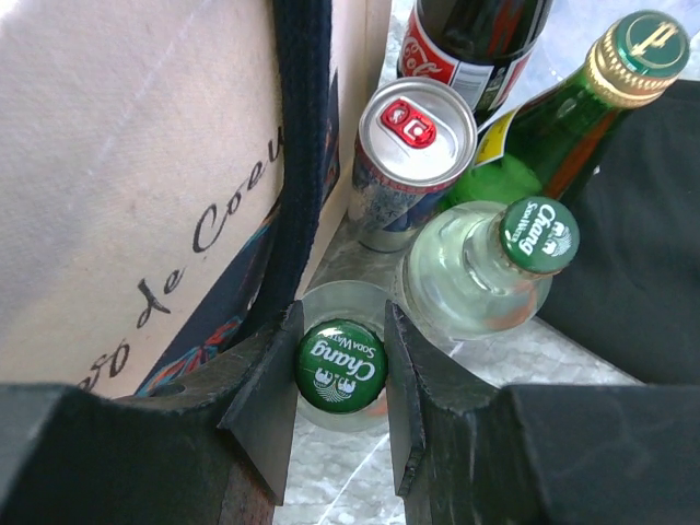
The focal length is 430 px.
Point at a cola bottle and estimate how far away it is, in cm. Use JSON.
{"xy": [470, 44], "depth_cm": 17.3}
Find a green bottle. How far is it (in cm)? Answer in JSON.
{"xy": [543, 148], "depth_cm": 18.9}
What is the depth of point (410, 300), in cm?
21.9
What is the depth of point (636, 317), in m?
0.28
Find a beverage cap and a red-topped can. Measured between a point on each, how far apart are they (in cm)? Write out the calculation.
Beverage cap: pixel (341, 358), depth ≈ 12.2 cm
Red-topped can: pixel (417, 133), depth ≈ 18.5 cm
Gap in the image plane ≈ 8.7 cm
Depth gap = 18.5 − 12.2 = 6.3 cm
Distance = √(gap in the image plane² + depth gap²) = √(8.7² + 6.3²) = 10.7 cm
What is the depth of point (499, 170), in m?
0.21
